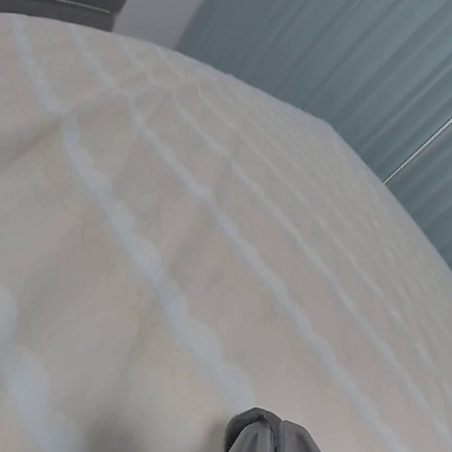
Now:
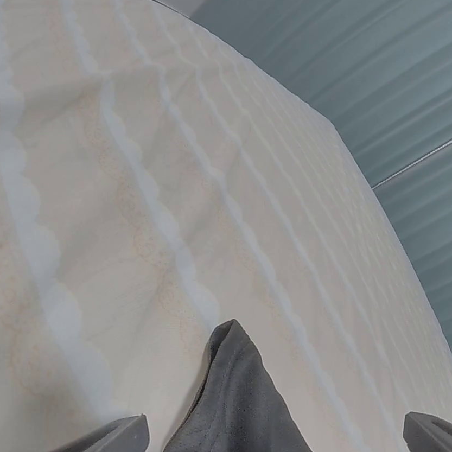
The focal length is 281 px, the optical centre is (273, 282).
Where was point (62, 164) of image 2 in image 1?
[19, 211]
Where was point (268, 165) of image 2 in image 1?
[264, 174]
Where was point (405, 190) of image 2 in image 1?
[417, 177]
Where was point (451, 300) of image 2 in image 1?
out of view
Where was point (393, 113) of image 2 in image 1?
[389, 101]
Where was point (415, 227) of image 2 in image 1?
[435, 212]
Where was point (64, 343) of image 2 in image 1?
[30, 417]
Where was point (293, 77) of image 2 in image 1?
[282, 87]
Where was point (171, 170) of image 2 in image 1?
[148, 196]
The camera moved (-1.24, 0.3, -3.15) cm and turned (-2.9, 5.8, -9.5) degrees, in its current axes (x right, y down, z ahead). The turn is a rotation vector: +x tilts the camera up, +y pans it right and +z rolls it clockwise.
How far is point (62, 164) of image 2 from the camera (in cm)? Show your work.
Match in image 1: (19, 211)
Lens distortion: too large to triangulate
Depth: about 12.0 cm
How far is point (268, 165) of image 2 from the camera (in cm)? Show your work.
Match in image 1: (264, 174)
Lens distortion: too large to triangulate
Depth: about 32.5 cm
